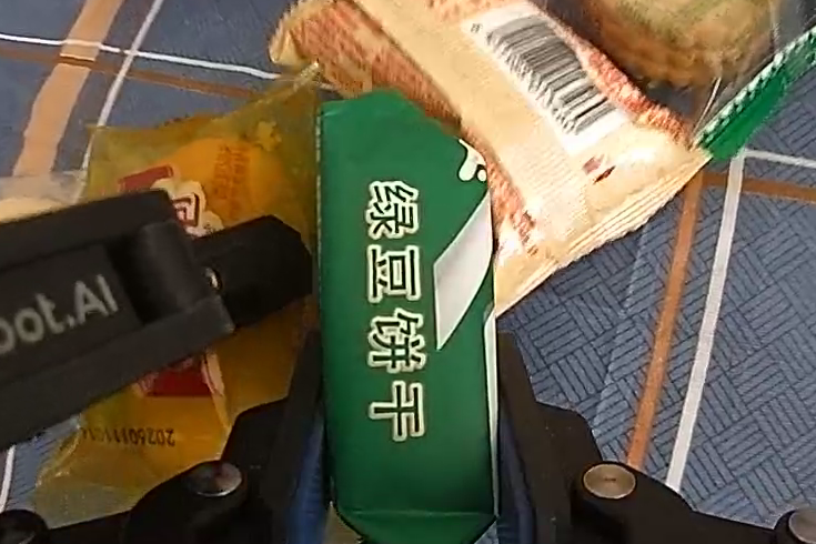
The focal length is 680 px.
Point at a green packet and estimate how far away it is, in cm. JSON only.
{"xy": [404, 262], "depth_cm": 9.9}
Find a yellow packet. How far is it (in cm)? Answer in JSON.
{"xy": [232, 167], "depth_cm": 13.6}
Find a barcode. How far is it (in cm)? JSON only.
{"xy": [522, 42], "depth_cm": 14.7}
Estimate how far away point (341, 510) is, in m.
0.089
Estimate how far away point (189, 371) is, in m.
0.115
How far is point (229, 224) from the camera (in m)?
0.119
